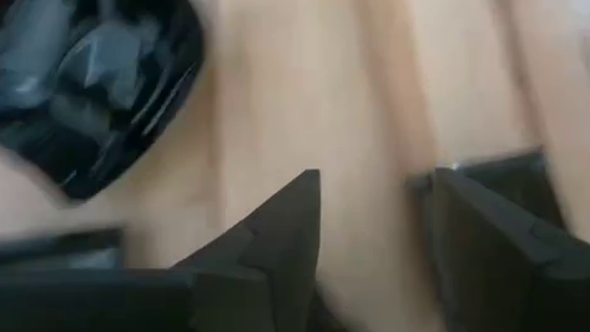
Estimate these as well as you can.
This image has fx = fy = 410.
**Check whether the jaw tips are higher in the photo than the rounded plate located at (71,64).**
no

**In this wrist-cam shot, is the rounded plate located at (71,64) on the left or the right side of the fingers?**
left

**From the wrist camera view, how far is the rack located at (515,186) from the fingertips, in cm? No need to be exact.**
8

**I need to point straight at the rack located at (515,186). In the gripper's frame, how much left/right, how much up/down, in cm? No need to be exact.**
right by 6 / down by 3

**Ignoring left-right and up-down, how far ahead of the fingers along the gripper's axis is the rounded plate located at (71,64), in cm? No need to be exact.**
5

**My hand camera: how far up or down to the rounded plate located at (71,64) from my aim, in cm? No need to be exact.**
up by 2

